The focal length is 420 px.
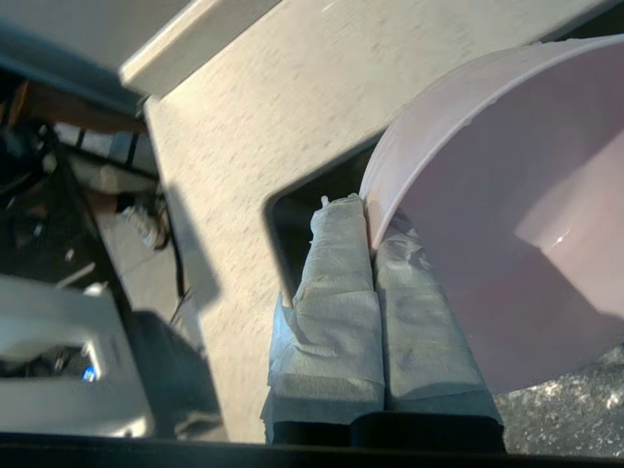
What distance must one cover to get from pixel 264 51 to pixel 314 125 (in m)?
0.089

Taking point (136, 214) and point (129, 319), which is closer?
point (129, 319)

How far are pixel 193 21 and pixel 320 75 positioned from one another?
12.0 cm

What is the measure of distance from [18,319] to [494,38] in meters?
0.448

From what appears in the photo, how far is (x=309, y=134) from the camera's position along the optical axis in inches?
13.37

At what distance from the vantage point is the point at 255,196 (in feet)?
1.179

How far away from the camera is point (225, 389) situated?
35.5cm

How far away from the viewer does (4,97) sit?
1.672 feet

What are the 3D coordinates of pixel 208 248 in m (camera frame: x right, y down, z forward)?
(-0.091, 0.013, 0.377)

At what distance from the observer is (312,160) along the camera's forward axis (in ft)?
1.104

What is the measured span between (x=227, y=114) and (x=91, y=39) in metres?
0.127

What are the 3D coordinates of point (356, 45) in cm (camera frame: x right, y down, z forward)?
(3.5, -14.7, 32.6)

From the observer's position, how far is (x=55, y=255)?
54.4 cm

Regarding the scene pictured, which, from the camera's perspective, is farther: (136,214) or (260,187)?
(136,214)

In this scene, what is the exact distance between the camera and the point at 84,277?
52.1cm

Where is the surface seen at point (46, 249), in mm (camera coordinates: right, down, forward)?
(-345, 20, 552)

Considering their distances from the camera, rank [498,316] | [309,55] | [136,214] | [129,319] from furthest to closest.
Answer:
[136,214] > [129,319] > [309,55] > [498,316]

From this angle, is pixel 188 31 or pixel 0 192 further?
pixel 0 192

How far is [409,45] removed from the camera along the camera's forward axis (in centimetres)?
30.7

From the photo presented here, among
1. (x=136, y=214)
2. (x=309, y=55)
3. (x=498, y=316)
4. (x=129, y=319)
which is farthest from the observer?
(x=136, y=214)

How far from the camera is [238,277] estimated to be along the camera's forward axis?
0.359 m

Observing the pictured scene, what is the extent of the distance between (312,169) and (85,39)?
0.740 ft

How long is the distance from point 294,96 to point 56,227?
39.1cm
